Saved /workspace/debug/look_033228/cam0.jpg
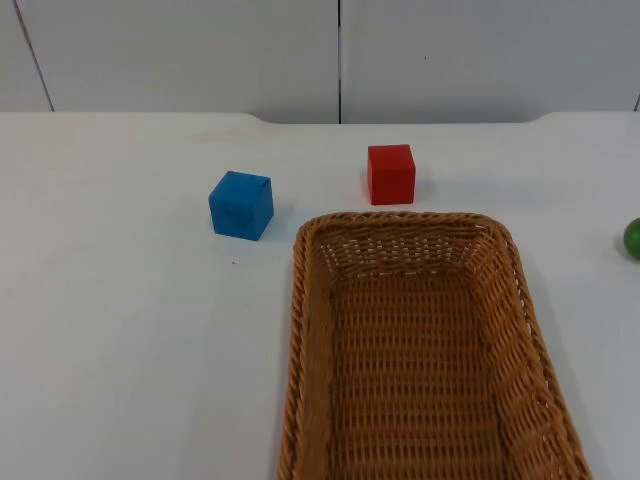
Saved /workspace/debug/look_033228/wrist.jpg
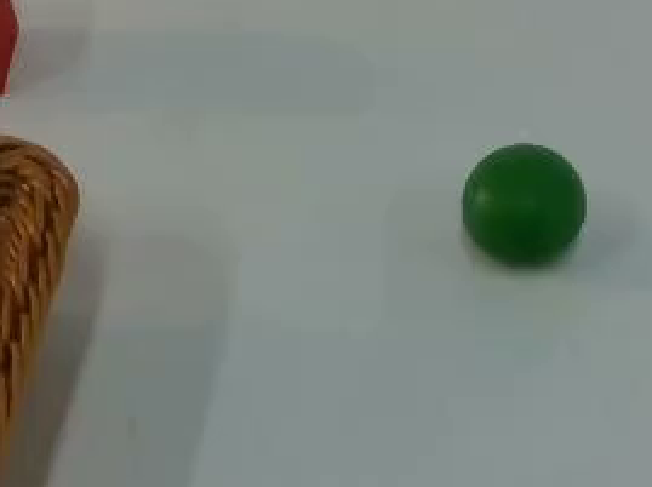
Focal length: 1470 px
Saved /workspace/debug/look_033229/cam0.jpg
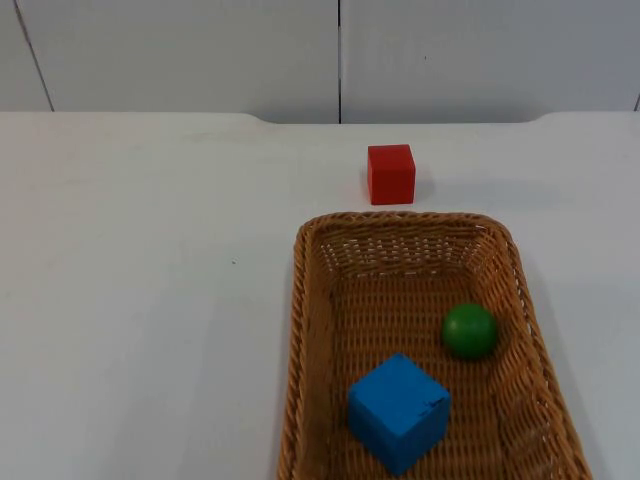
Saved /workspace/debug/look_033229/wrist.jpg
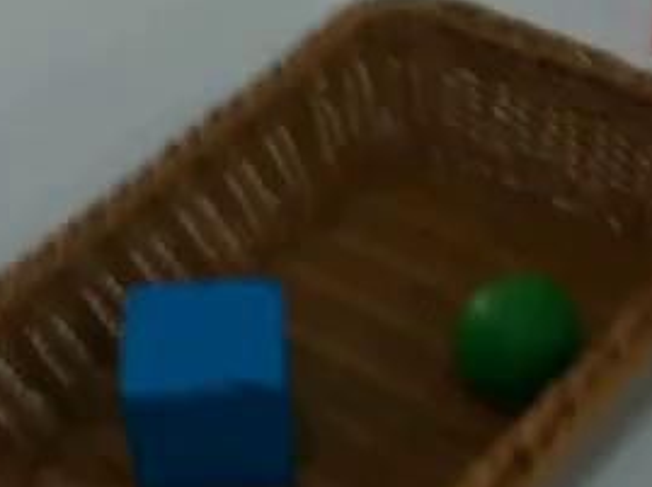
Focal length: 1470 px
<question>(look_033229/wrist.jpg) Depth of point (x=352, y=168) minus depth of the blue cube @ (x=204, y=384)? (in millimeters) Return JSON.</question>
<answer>{"answer_mm": 155}</answer>
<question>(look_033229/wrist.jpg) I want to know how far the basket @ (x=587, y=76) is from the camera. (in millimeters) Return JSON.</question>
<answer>{"answer_mm": 553}</answer>
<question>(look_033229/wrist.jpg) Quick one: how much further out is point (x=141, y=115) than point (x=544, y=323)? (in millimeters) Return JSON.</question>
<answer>{"answer_mm": 175}</answer>
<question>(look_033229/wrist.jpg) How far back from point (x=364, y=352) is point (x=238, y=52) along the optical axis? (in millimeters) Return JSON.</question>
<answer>{"answer_mm": 167}</answer>
